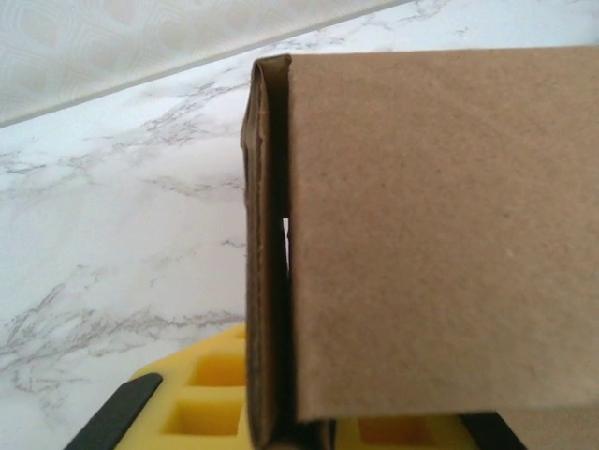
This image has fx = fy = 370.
1. Where along the depth axis is the point at column 155, row 75, counting from the camera? Give it in cm.
That's 33.5 cm.
2. i need the depth for the point at column 23, row 414
Give it in cm.
19.4 cm, roughly.
3. Tell me if the point at column 133, row 298 is farther away than the point at column 148, row 188.
No
4. I want to know how far the point at column 55, row 112 is from the camera. Give it in cm.
Close to 31.3 cm.
5. What depth would a depth sensor at the camera report for the point at column 43, row 161? Give it in cm.
Looks like 28.5 cm.
6. If you stretched a string from the point at column 155, row 75 straight to the point at column 148, row 188, how long would it be? Give it in cm.
13.3 cm
7. For this image, determine the depth of the point at column 221, row 163. Give it in cm.
About 27.3 cm from the camera.
